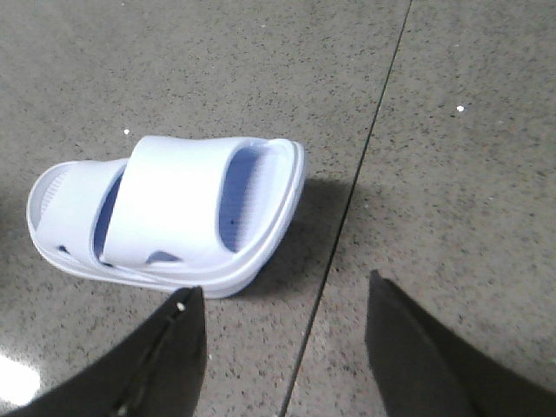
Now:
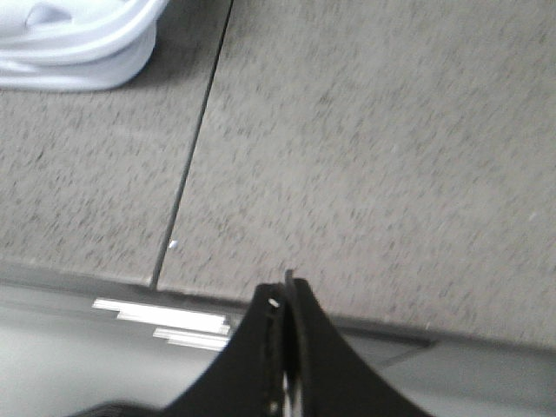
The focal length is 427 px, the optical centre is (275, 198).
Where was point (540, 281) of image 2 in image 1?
out of view
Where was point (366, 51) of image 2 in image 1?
[502, 280]
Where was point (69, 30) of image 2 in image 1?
[183, 270]
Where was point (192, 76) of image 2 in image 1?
[300, 289]
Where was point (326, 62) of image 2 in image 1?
[450, 290]
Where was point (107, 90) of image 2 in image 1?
[217, 299]
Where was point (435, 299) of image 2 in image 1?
out of view
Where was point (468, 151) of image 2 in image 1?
out of view
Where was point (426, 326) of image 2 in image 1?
out of view
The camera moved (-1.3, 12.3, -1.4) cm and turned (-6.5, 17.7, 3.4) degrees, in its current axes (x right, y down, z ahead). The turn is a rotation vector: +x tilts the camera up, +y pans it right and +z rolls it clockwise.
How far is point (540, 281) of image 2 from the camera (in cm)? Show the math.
In image 1: out of view, so can't triangulate
Estimated depth ≈ 24.5 cm
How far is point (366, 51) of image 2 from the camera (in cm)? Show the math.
In image 1: (502, 280)
Lens distortion: small
With the camera's turn undone = (502, 280) rotated by (6.5, -17.7, -3.4) degrees = (353, 216)
Parallax in y = 216 - 51 = 165 px
Pixels from centre = 216 - 198 = 18 px
Depth = (focal length × move down - pixels from centre × move ahead) / parallax = (427 × 12.3 - 18 × (-1.4)) / 165 = (5252.1 - (-25.2)) / 165 = 5277.3 / 165 = 32.0 cm
